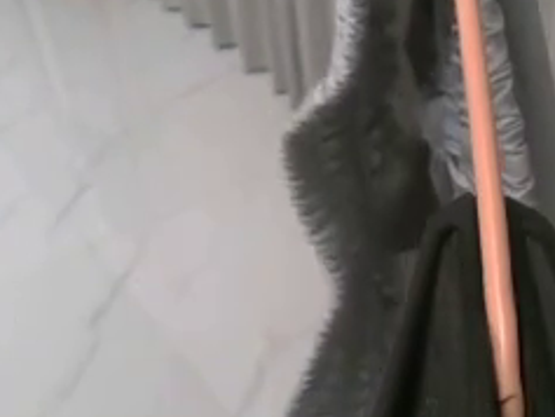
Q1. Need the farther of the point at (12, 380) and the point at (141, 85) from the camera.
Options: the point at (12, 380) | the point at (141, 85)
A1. the point at (141, 85)

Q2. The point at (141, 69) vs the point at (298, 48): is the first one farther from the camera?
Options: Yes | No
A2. Yes

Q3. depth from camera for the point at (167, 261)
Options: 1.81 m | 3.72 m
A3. 1.81 m

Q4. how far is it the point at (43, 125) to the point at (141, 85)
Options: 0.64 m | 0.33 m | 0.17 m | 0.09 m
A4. 0.33 m

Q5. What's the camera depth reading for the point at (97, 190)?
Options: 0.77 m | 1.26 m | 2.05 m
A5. 2.05 m

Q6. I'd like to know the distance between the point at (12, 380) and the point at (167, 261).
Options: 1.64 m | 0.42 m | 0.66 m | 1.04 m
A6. 0.42 m

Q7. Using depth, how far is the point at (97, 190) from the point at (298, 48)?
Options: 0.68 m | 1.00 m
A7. 0.68 m

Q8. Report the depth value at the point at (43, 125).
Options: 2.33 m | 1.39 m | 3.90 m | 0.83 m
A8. 2.33 m

